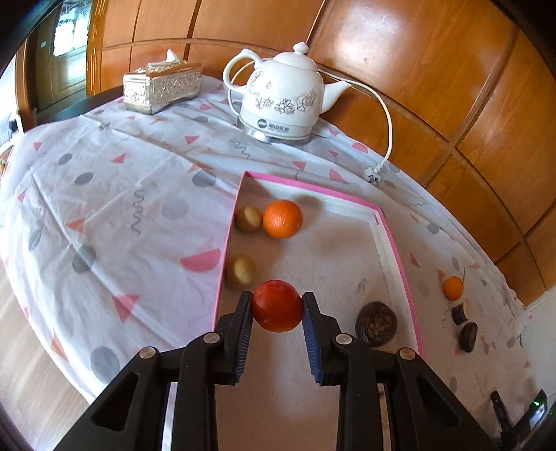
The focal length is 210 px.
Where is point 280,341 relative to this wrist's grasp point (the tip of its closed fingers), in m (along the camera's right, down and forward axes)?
(0.004, 0.044, 0.025)

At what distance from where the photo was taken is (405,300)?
0.619 ft

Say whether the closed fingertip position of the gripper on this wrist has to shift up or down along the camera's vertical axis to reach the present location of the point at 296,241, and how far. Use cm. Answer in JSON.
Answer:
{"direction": "up", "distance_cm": 3.5}

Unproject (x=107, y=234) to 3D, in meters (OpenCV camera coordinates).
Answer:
(-0.168, -0.007, 0.164)

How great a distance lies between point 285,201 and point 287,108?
0.20m

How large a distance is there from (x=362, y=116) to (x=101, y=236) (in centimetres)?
50.1

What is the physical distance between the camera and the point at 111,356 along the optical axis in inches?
4.21

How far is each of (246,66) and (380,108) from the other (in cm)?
30.0

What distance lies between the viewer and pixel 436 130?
31.0 cm

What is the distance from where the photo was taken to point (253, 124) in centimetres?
33.4

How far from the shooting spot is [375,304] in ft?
0.58

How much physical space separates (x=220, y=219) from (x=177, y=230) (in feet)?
0.15

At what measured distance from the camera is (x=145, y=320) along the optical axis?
134 mm

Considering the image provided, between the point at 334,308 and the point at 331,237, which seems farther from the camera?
the point at 331,237

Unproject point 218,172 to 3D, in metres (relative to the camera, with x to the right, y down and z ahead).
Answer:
(-0.074, -0.088, 0.256)

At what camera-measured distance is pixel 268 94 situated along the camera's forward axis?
0.933 feet

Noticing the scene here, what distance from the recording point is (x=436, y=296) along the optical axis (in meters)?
0.25

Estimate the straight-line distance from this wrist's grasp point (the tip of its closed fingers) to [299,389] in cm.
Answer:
8.1

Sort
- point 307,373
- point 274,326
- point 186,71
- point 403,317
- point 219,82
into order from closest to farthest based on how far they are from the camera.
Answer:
point 274,326 → point 307,373 → point 403,317 → point 186,71 → point 219,82

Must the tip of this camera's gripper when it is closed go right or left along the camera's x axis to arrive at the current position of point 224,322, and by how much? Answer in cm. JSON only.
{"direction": "left", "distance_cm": 2.2}

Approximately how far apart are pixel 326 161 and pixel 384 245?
161 millimetres

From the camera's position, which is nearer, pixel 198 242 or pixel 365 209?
pixel 198 242

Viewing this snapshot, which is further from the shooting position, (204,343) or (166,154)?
(166,154)

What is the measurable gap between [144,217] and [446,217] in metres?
0.58

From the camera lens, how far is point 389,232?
241 mm

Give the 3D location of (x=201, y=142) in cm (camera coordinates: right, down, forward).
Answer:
(-11.7, -15.5, 29.3)

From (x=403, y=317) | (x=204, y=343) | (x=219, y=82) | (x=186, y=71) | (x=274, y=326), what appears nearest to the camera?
(x=204, y=343)
